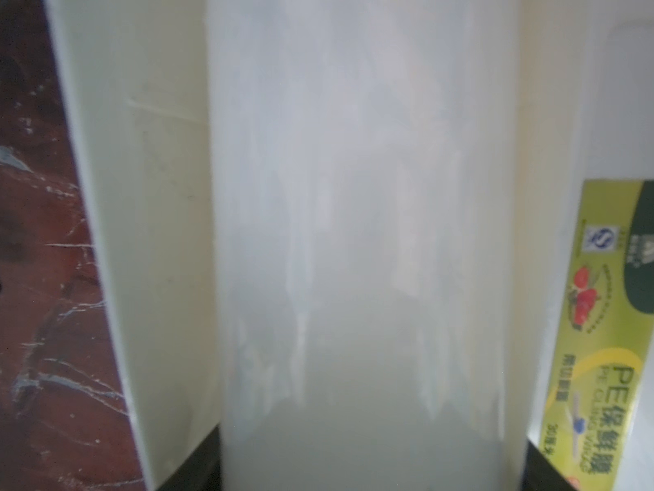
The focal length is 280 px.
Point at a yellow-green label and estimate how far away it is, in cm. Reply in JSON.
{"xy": [630, 212], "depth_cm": 8.1}
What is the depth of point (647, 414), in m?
0.097
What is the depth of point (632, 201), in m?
0.081
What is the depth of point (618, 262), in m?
0.085
